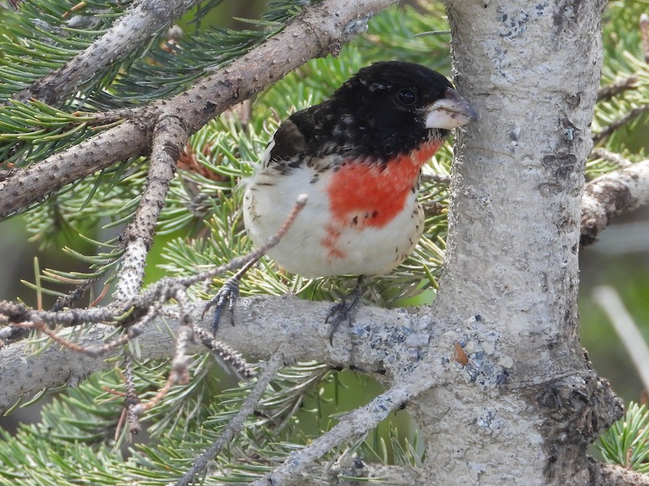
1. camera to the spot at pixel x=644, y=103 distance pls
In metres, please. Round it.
roughly 0.70 m
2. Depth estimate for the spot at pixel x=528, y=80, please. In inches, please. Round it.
roughly 21 in
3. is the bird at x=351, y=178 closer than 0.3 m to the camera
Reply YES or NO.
NO
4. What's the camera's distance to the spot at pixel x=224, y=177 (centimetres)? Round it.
roughly 71 cm
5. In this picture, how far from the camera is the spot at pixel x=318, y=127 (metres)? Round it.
roughly 0.65 m
